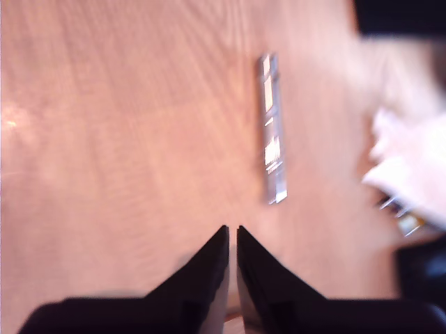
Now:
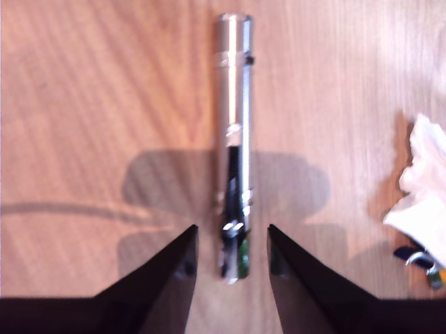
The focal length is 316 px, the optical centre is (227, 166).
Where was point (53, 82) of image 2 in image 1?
[178, 91]
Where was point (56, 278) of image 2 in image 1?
[174, 199]
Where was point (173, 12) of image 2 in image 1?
[234, 58]
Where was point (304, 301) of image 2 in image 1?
on the gripper
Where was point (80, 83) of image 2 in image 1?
[190, 92]
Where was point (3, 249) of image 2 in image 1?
[148, 179]
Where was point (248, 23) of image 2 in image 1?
[274, 61]
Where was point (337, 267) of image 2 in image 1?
[337, 211]
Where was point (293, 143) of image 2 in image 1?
[301, 129]
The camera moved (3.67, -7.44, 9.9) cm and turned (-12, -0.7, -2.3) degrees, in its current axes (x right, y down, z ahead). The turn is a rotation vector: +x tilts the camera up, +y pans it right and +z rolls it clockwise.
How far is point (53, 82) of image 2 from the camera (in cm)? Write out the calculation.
Same point in image 1: (178, 91)
Lens distortion: small
With the camera's turn undone = (178, 91) rotated by (12, 0.7, 2.3) degrees = (183, 14)
Disparity in x = 183 - 53 = 130 px
Pixels from centre = 183 - 227 = -44 px
Depth = (focal length * move right - pixels from centre * move ahead) / disparity = (316 * 3.67 - (-44) * 9.9) / 130 = (1159.72 - (-435.6)) / 130 = 1595.32 / 130 = 12.3 cm
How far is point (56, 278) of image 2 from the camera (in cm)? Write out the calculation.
Same point in image 1: (174, 199)
Lens distortion: small
With the camera's turn undone = (174, 199) rotated by (12, 0.7, 2.3) degrees = (178, 131)
Disparity in y = 131 - 278 = -147 px
Pixels from centre = 131 - 166 = -35 px
Depth = (focal length * move down - pixels from centre * move ahead) / disparity = (316 * (-7.44) - (-35) * 9.9) / (-147) = (-2351.04 - (-346.5)) / (-147) = -2004.54 / (-147) = 13.6 cm
